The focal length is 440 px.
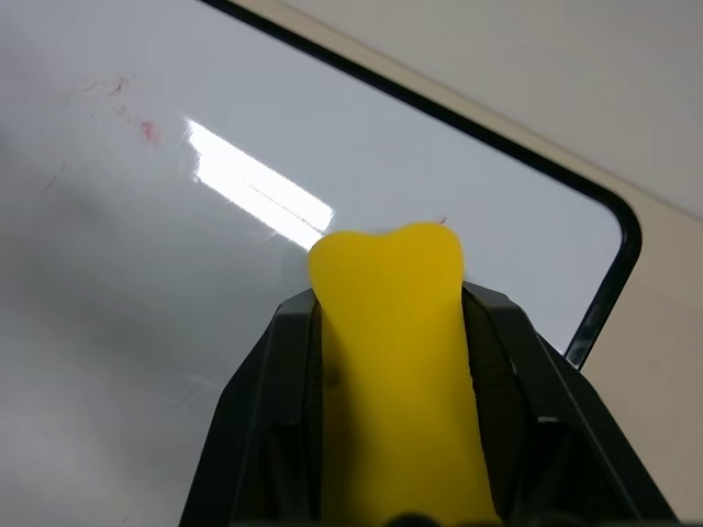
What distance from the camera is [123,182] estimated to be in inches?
5.00

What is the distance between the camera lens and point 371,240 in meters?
0.10

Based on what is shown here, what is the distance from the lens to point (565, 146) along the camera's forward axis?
0.391 feet

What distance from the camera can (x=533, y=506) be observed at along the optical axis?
6.6 centimetres

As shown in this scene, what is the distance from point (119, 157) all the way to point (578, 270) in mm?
133

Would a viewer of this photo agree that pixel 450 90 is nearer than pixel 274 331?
No

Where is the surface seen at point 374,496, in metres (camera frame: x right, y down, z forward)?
(0.005, 0.044, 0.080)

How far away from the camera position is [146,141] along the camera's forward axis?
129 millimetres

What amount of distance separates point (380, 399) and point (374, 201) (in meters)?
0.06

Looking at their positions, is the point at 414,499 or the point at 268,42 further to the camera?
the point at 268,42

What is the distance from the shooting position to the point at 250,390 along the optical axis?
0.07m

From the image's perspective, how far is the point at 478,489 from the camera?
77 mm

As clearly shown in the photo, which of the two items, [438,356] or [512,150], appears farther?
[512,150]

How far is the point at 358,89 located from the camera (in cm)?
12.7

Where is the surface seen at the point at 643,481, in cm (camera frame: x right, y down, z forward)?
(3.9, 2.9, 5.6)

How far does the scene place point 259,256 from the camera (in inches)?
4.63

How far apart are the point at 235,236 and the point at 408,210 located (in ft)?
0.16

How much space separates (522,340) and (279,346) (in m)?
0.04

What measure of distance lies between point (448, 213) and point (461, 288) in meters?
0.03

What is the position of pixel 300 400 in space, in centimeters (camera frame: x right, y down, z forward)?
(-0.7, 2.0, 6.4)

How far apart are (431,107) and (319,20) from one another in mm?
45
